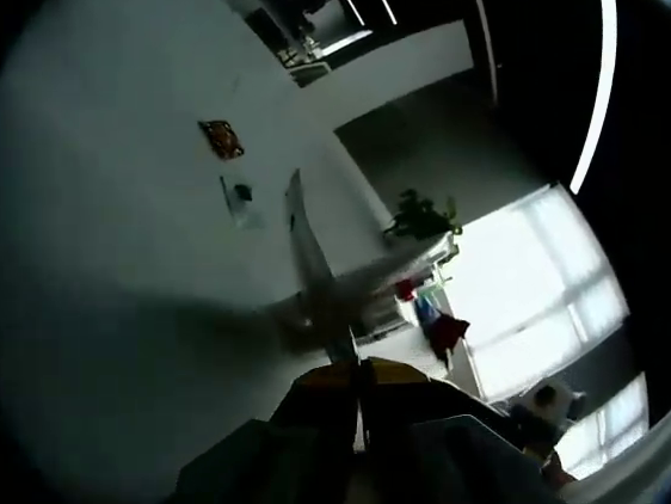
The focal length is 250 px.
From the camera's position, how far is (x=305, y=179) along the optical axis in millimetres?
509

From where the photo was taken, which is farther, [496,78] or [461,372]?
[496,78]

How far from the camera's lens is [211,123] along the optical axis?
275 millimetres

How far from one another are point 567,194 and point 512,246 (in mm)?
1033

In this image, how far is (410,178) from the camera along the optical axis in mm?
2863

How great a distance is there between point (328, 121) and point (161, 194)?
3.01 meters

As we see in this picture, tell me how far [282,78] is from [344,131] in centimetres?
299.2

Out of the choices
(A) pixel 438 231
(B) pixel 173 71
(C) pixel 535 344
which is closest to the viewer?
(B) pixel 173 71

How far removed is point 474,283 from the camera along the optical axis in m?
2.24

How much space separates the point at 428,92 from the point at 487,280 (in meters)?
2.86

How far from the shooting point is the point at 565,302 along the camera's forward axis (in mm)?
1662

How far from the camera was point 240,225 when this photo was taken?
0.27 meters

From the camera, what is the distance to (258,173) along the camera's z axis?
1.134 feet

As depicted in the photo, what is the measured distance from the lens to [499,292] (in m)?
2.08

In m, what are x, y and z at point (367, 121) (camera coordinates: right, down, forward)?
(0.441, -1.912, 3.341)

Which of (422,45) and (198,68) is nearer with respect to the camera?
(198,68)

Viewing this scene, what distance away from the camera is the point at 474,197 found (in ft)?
8.05

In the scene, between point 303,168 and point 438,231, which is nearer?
point 303,168

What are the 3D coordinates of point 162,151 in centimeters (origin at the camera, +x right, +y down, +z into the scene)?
(-16.9, -9.4, 18.8)

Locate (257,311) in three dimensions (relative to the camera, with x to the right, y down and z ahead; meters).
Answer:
(-0.076, 0.057, 0.231)

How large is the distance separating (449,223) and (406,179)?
202.1 cm

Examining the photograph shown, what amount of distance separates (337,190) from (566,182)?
2986 millimetres

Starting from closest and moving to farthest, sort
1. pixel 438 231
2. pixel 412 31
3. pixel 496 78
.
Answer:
pixel 438 231
pixel 412 31
pixel 496 78
